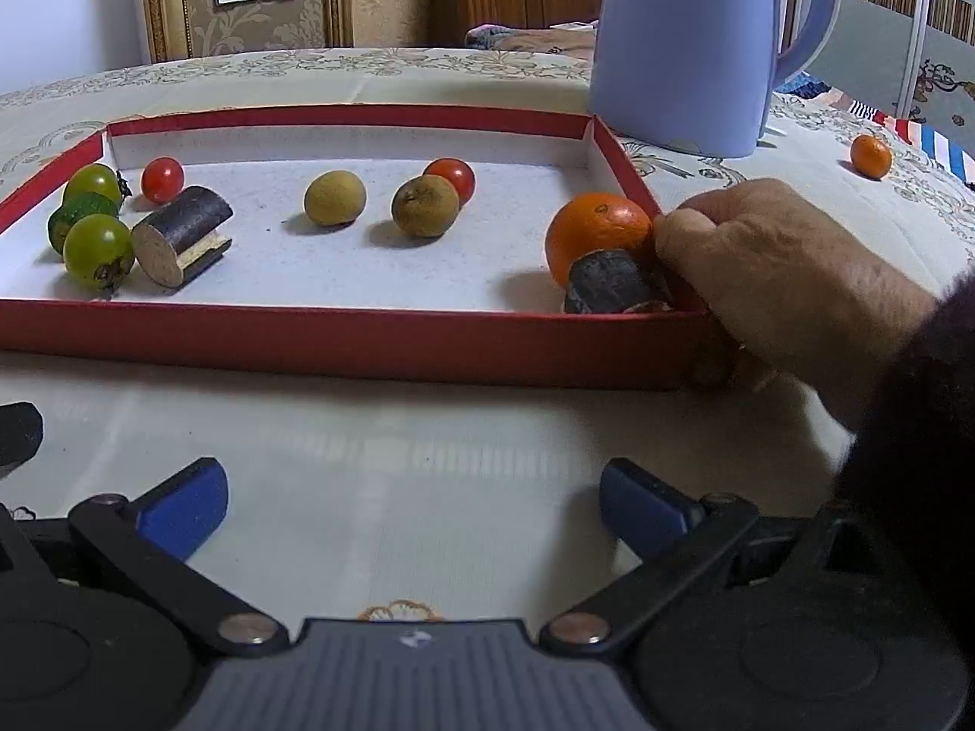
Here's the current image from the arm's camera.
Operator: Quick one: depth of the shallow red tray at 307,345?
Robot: approx. 17.2 cm
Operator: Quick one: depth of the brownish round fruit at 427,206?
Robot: approx. 24.0 cm
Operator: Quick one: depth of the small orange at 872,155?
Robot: approx. 35.9 cm
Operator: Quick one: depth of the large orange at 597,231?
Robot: approx. 19.0 cm
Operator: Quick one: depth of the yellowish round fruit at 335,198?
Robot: approx. 25.0 cm
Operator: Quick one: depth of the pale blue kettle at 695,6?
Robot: approx. 31.4 cm
